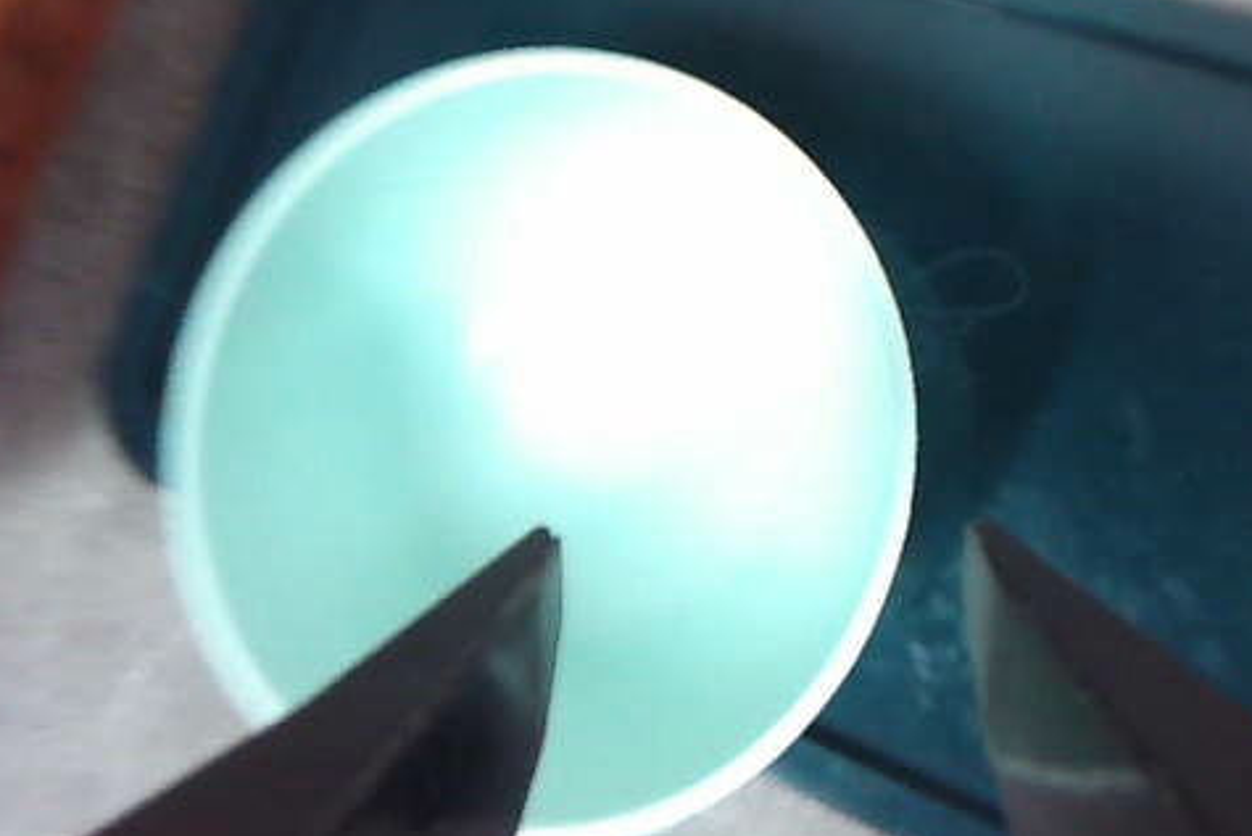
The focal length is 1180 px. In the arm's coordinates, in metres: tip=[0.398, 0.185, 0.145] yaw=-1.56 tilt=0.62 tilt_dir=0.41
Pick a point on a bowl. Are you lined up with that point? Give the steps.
Bowl: at (539, 444)
Where the gripper would land if lowered vertically: (858, 550)
Error right in the image ~ -0.074 m
Error up in the image ~ 0.019 m
Image right, in the arm's axes = (cos(yaw), sin(yaw)) = (cos(-1.56), sin(-1.56)) = (0.011, -1.000)
Image up, in the arm's axes = (-sin(yaw), cos(yaw)) = (1.000, 0.011)
Move = error right * image right + error up * image up = -0.074 * (0.011, -1.000) + 0.019 * (1.000, 0.011) = (0.018, 0.074) m
Target = tip + move = (0.398, 0.185) + (0.018, 0.074) = (0.416, 0.259) m
Length of the move = sqrt(0.018**2 + 0.074**2) = 0.076 m
Lined up (within 0.02 m)? 0.076 >= 0.02, so no
